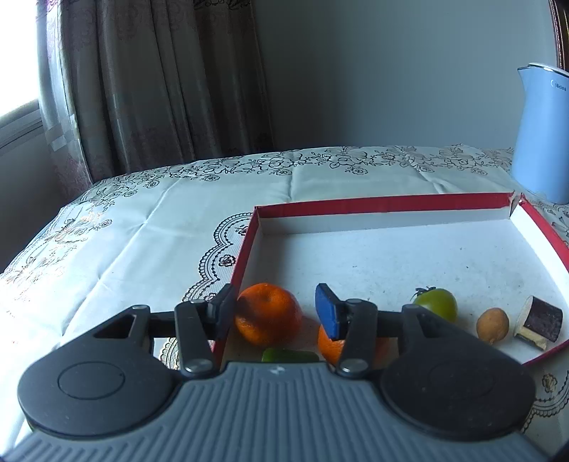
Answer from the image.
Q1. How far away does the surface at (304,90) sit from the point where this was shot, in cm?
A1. Roughly 103.3 centimeters

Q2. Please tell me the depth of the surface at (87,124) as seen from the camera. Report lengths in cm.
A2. Roughly 50.2 centimeters

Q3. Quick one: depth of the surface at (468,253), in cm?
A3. Roughly 20.9 centimeters

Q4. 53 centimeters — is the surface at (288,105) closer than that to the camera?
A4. No

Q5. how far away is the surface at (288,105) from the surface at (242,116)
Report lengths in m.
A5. Roughly 0.218 meters

